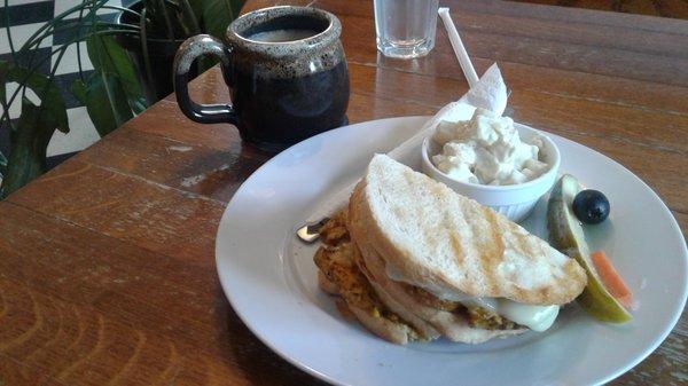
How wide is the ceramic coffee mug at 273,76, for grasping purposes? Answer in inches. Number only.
4.5

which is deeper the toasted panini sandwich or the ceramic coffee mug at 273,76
ceramic coffee mug

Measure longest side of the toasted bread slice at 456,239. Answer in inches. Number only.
5.0

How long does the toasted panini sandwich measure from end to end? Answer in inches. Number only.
5.2

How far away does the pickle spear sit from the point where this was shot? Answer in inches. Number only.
18.9

